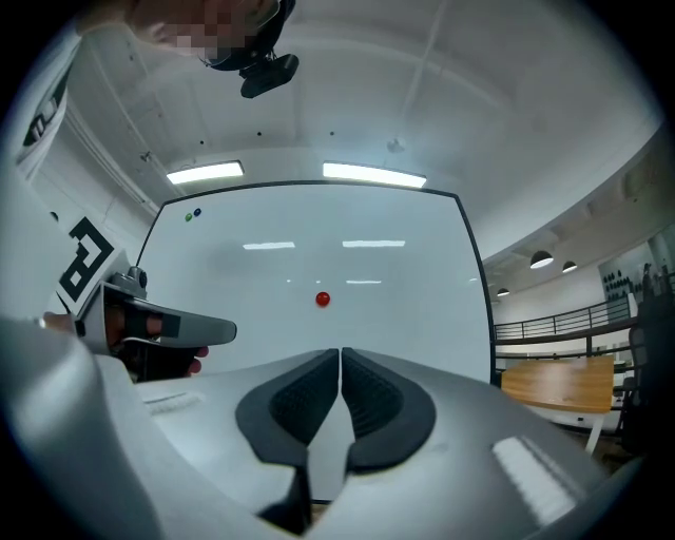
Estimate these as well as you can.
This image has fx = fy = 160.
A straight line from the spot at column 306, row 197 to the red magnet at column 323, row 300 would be 29.1 centimeters long.
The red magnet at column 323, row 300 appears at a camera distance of 33.2 centimeters.
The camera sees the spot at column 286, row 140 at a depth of 177.4 centimeters.
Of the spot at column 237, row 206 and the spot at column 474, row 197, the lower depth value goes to the spot at column 237, row 206.
